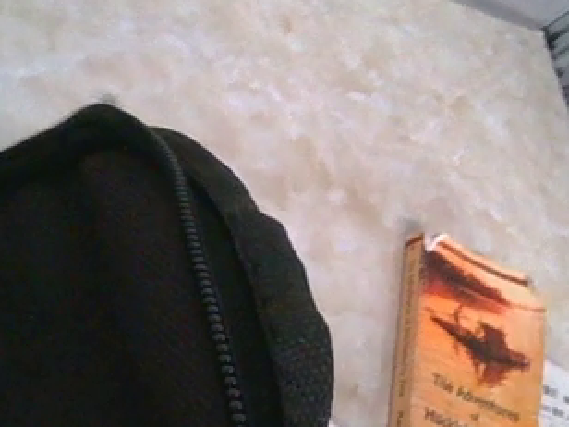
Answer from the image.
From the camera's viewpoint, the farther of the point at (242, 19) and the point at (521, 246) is the point at (521, 246).
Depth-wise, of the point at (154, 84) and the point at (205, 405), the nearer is the point at (205, 405).
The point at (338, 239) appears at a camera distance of 0.470 m.
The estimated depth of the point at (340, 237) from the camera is 0.472 m.
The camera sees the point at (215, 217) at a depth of 0.115 m.
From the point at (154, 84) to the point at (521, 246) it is 0.339 m.
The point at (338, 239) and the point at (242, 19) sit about 0.161 m from each other.
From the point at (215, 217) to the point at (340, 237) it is 0.360 m.
